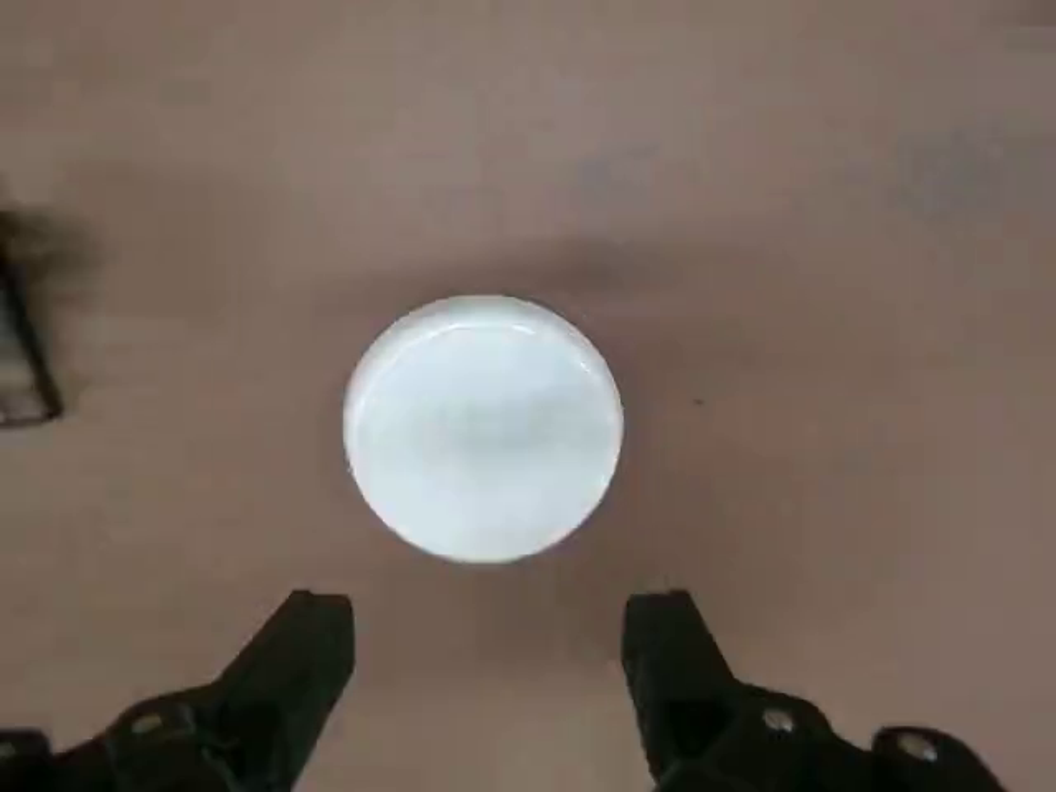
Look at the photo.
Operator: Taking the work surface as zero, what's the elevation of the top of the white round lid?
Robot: It reaches 4.6 centimeters.
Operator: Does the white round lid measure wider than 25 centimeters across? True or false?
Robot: false
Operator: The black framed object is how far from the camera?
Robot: Close to 40.6 centimeters.
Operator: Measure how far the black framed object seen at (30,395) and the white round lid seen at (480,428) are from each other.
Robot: 29.4 centimeters
